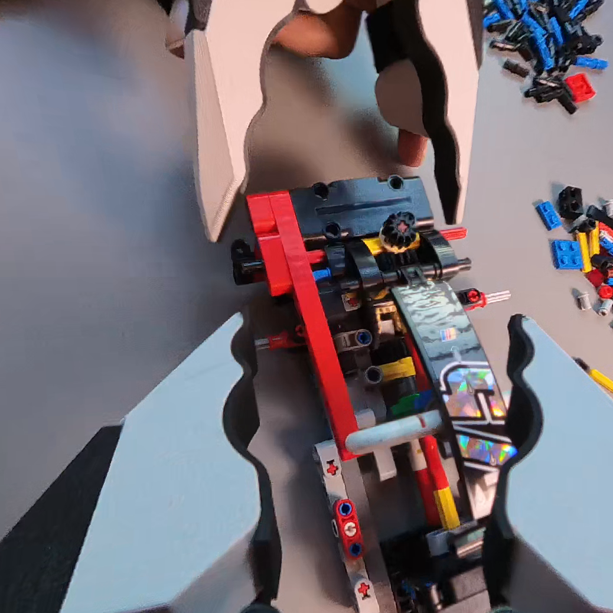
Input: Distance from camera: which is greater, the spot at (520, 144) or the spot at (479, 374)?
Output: the spot at (520, 144)
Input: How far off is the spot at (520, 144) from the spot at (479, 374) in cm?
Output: approximately 18.2cm
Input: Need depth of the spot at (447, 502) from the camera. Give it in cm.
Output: approximately 17.9cm
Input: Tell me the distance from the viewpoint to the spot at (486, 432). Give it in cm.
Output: approximately 14.6cm
